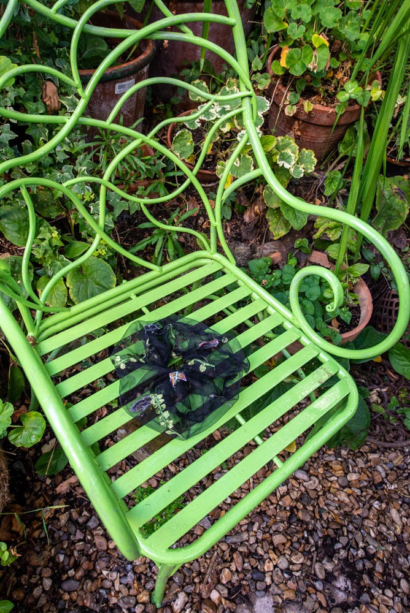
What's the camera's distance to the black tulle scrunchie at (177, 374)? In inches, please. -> 25.3 inches.
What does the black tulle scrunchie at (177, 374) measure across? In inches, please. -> 6.6 inches.
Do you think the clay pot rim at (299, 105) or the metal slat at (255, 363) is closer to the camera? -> The metal slat.
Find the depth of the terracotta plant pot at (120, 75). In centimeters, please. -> 88.1 centimeters.
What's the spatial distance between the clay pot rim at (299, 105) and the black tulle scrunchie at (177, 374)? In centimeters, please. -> 63.8 centimeters.
